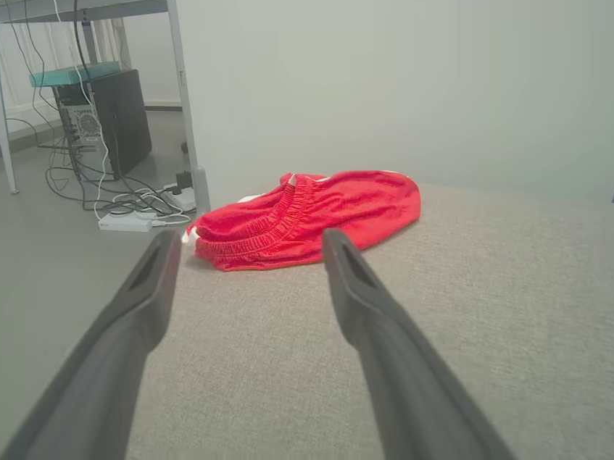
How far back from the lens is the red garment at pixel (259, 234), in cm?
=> 36.9
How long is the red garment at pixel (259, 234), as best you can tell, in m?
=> 0.267
